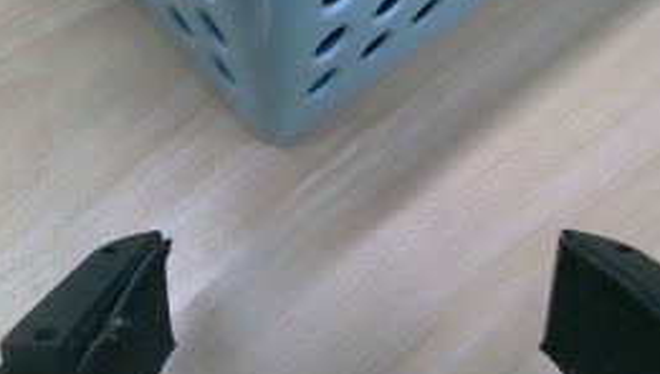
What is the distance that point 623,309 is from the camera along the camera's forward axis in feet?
0.259

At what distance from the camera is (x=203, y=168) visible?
0.134m

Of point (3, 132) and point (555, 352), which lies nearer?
point (555, 352)

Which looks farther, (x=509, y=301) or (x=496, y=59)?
(x=496, y=59)

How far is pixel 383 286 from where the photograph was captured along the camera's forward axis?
0.129 meters

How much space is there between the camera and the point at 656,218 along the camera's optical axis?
14.2cm

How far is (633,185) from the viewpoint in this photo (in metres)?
0.144

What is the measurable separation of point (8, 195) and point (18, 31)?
0.147ft

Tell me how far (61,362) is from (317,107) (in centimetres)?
8.3

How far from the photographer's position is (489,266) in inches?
5.24

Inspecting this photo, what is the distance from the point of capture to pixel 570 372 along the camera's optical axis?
0.093 metres

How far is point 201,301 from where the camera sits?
12.3cm

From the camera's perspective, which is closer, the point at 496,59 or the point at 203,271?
the point at 203,271

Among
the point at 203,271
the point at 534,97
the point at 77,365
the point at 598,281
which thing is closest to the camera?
the point at 77,365

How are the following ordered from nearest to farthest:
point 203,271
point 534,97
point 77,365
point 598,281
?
point 77,365 < point 598,281 < point 203,271 < point 534,97

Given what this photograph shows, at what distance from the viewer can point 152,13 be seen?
137mm

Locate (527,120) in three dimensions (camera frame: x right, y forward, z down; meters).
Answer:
(0.051, 0.148, -0.017)

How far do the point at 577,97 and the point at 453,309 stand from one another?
0.068 meters

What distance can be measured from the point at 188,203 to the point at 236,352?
37 millimetres

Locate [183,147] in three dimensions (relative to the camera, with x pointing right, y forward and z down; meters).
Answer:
(-0.036, 0.135, -0.009)

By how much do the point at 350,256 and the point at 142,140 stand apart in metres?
0.058

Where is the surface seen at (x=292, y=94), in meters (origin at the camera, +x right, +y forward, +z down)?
(-0.008, 0.113, -0.019)

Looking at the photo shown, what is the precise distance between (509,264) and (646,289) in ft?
0.188
